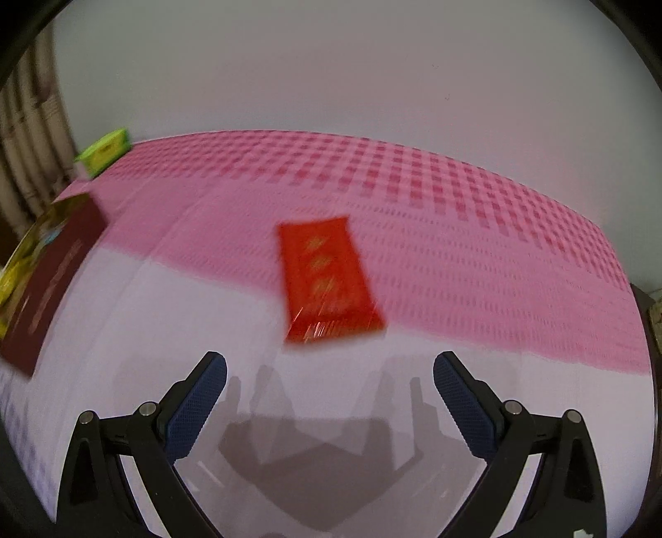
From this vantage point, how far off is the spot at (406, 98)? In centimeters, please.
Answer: 27.3 centimeters
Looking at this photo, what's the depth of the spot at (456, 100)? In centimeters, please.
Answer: 24.9 centimeters
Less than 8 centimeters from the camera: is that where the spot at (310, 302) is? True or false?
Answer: false
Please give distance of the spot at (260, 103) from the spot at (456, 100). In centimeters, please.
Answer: 30.1 centimeters
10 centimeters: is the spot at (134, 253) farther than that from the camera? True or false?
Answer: true
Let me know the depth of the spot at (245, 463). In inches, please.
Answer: 4.3 inches
